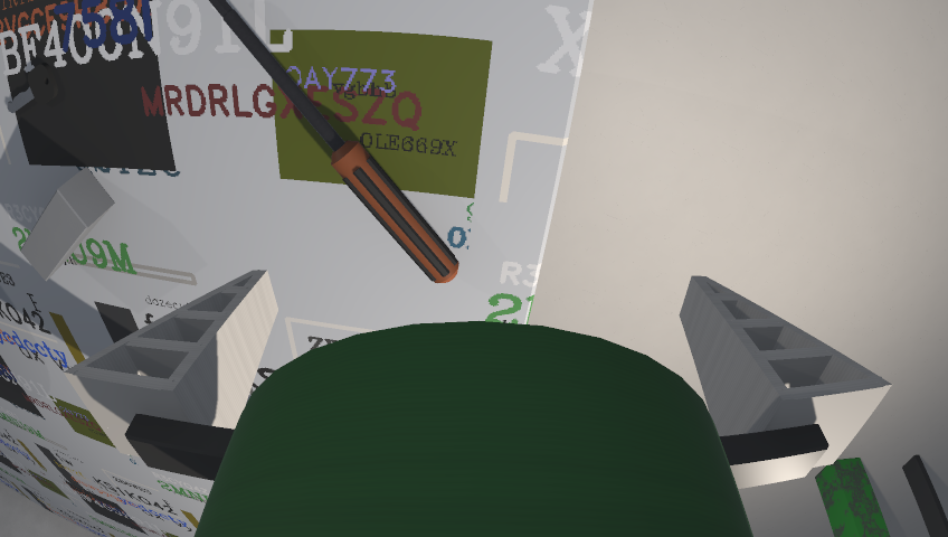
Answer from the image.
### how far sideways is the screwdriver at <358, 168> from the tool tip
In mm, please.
Left 46 mm.

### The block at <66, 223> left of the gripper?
Yes.

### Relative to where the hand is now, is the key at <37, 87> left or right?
Left.

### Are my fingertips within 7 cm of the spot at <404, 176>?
No.

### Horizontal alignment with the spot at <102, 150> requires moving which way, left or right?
Left.

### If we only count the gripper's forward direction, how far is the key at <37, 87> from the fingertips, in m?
0.096 m.

